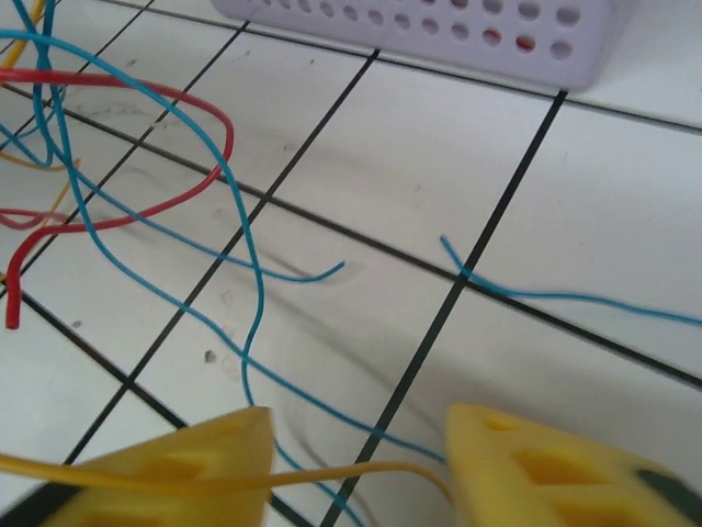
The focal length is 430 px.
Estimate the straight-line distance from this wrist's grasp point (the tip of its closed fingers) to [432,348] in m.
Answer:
0.07

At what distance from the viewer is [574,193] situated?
171 millimetres

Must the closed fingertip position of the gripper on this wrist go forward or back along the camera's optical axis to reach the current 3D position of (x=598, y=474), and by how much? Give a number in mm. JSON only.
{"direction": "back", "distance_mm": 29}

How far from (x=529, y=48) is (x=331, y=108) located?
9.6 cm

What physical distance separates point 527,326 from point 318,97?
0.516ft

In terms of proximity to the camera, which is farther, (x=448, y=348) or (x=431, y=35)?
(x=431, y=35)

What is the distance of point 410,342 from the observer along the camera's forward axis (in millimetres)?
159

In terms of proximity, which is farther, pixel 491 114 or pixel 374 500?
pixel 491 114

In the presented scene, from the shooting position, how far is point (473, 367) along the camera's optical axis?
0.15 metres

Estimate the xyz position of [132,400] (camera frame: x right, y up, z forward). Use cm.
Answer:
(-8.8, -5.3, 17.4)

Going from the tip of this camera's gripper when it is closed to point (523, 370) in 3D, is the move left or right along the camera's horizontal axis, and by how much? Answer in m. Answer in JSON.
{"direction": "right", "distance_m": 0.056}

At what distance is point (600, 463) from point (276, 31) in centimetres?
27.9

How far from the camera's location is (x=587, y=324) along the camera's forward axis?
14.8 cm

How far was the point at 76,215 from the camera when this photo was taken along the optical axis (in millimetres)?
232

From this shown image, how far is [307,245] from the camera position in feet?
0.62

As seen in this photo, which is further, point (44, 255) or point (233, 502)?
point (44, 255)

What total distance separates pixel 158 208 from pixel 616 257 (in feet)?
0.68

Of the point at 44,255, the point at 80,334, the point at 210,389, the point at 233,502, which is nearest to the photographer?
the point at 233,502

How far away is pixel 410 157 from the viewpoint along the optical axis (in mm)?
198

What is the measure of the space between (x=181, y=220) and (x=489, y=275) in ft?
0.48

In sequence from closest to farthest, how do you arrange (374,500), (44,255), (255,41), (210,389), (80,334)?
(374,500), (210,389), (80,334), (44,255), (255,41)

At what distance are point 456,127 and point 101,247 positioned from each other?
183 millimetres

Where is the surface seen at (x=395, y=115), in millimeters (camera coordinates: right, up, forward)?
(22, 74, 211)

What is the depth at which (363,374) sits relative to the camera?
15.7cm

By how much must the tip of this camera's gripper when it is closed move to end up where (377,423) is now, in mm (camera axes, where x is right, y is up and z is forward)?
(7, -19, 56)

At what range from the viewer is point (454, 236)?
174mm

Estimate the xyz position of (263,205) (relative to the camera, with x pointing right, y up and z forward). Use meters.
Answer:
(-0.041, 0.029, 0.205)
